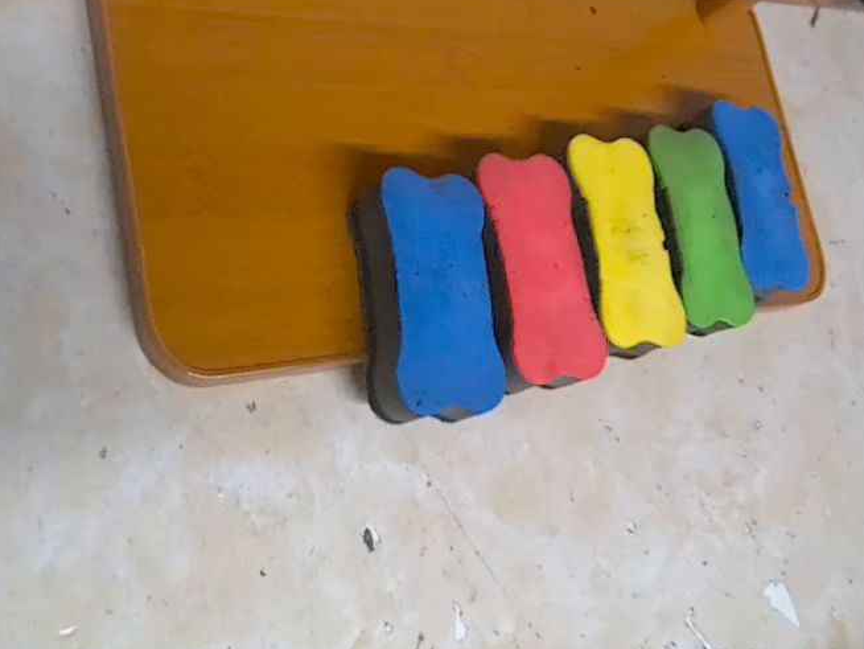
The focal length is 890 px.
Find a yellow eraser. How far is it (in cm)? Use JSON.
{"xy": [609, 165], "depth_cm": 30.6}
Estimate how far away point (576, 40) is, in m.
0.343
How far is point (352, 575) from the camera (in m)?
0.262
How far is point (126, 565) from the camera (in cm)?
23.4
